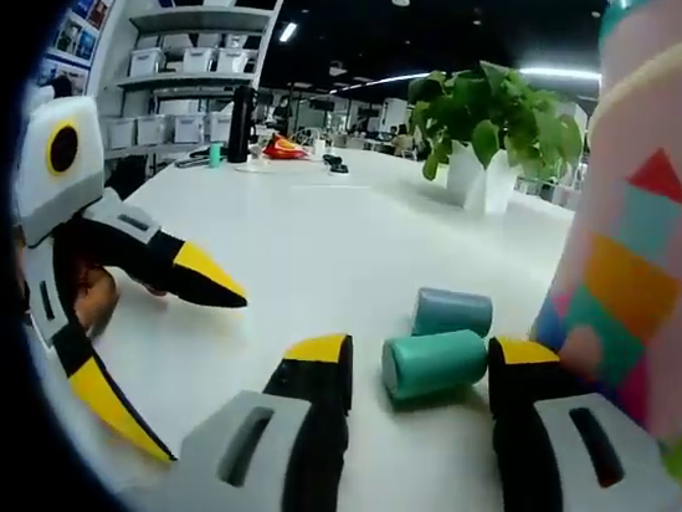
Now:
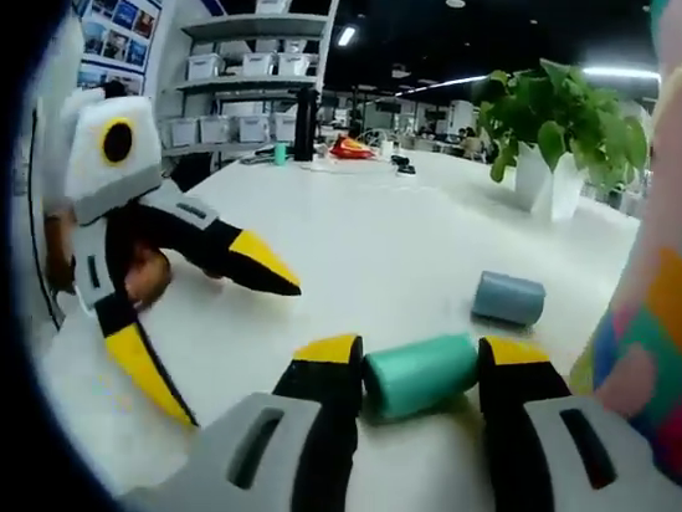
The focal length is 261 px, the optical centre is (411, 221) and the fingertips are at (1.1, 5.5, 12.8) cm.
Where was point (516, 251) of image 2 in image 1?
[451, 245]
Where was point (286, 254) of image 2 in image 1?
[227, 263]
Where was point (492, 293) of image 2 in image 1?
[434, 308]
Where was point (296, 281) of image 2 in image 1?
[241, 292]
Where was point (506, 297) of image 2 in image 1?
[449, 311]
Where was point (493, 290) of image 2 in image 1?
[435, 306]
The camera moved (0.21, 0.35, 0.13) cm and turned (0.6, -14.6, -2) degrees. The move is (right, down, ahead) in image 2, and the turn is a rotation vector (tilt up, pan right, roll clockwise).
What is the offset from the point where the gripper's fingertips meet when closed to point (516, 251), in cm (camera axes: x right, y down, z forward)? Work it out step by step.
Match in image 1: (451, 245)
Lens distortion: small
Without the rotation = (451, 245) rotated by (-0.6, 14.6, 2) degrees = (523, 252)
Parallax in x = 523 - 516 = 7 px, too small to triangulate
Depth ~ 27.9 cm
Right of the camera ~ 11.9 cm
Down from the camera ~ 3.4 cm
Offset = (right, down, depth) - fingertips = (11.9, 3.4, 27.9) - (1.1, 5.5, 12.8) = (10.8, -2.1, 15.1) cm
Would the fingertips close on that exact spot? no
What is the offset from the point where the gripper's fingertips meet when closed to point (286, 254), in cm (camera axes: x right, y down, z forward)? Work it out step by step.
Match in image 1: (227, 263)
Lens distortion: too large to triangulate
Depth ~ 20.8 cm
Right of the camera ~ -10.9 cm
Down from the camera ~ 2.8 cm
Offset = (right, down, depth) - fingertips = (-10.9, 2.8, 20.8) - (1.1, 5.5, 12.8) = (-12.0, -2.7, 8.0) cm
Would the fingertips close on that exact spot? no
